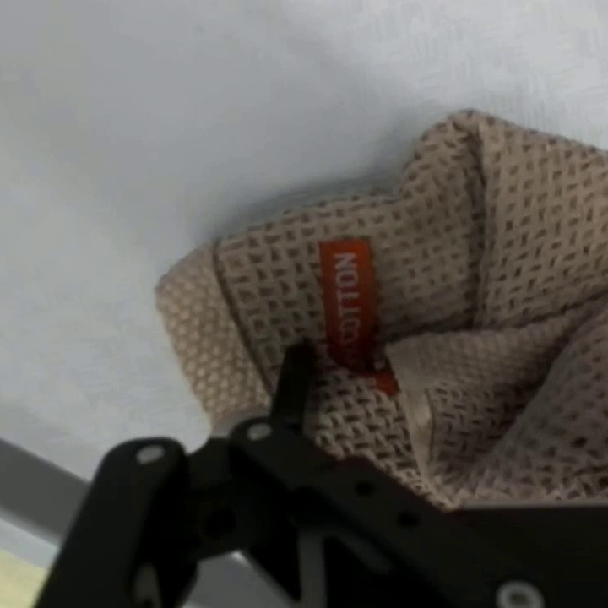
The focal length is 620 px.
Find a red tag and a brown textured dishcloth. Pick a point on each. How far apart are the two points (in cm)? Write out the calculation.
Red tag: pixel (347, 275), depth ≈ 14.4 cm
Brown textured dishcloth: pixel (557, 263), depth ≈ 14.4 cm
Offset across the image ≈ 4.9 cm
Depth offset = 14.4 - 14.4 = 0.0 cm
Total distance = sqrt(offset across the image^2 + depth offset^2) = sqrt(4.9^2 + 0.0^2) = 4.9 cm
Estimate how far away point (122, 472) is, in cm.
10.0
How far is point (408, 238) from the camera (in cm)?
14.7
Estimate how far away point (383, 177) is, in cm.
16.6
